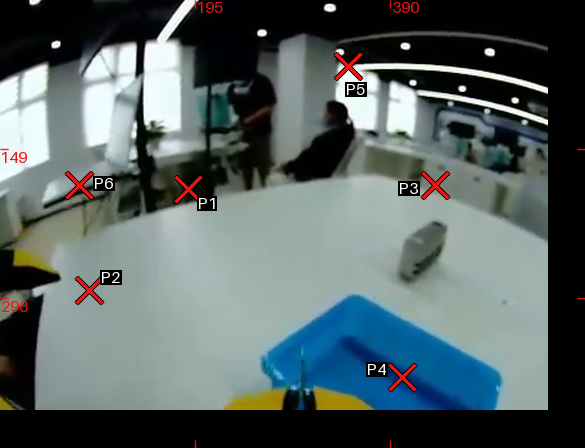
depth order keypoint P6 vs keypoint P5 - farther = Keypoint P5.
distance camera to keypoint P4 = 0.19 m.
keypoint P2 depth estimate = 0.33 m.
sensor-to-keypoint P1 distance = 2.83 m.
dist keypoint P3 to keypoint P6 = 2.63 m.
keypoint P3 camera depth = 2.24 m.
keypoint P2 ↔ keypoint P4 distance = 0.43 m.
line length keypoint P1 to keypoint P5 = 3.84 m.
